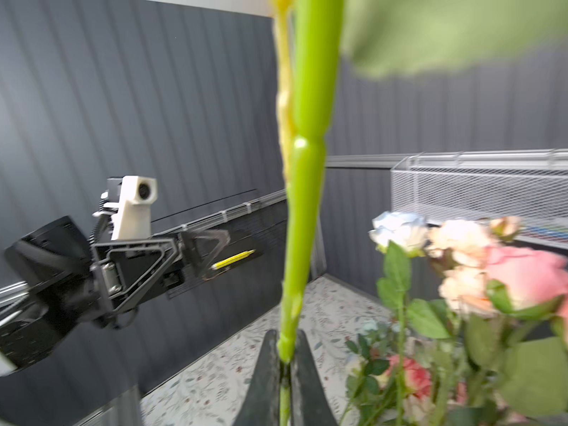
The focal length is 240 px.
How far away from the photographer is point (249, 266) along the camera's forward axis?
35.66 inches

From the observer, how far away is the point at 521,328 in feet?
0.667

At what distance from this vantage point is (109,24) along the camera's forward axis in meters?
0.575

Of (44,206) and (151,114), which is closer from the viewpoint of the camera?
(44,206)

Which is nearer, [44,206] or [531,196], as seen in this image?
[531,196]

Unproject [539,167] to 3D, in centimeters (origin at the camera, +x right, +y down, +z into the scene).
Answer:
(45.2, -7.6, 41.3)

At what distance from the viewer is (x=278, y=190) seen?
0.940 meters

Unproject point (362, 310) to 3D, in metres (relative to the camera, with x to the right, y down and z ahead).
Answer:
(0.266, 0.308, 0.809)

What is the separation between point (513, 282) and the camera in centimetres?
19.6

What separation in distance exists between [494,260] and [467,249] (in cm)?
3.7

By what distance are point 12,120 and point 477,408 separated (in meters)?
0.855

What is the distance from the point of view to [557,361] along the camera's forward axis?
18.6 centimetres

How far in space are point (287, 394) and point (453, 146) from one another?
2.052 ft

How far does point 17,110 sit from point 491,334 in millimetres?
845

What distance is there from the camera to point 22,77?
49.9cm

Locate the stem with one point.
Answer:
[305, 184]

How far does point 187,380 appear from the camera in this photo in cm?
69.9

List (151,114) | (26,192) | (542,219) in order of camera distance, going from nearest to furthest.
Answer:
(542,219), (26,192), (151,114)
